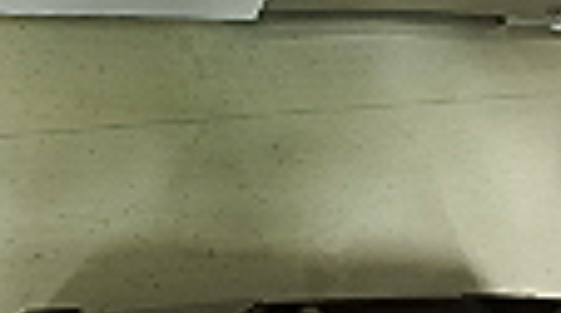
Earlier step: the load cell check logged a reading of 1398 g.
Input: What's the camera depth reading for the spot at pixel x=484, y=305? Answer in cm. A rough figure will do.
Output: 42 cm
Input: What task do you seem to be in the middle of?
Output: Unclear; no task is evident
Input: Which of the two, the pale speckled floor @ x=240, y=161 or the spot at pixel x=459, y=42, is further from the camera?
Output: the spot at pixel x=459, y=42
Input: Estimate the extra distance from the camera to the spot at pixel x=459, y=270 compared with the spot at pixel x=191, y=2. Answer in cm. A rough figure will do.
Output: 17 cm
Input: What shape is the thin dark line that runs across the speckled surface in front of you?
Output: It is nearly straight, with a slight slant.
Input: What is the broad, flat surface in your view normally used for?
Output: A flat surface like this is normally used for supporting things that rest on it.
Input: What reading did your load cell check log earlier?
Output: The load cell check logged 1398 g.
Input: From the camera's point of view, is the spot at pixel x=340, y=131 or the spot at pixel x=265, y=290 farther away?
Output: the spot at pixel x=340, y=131
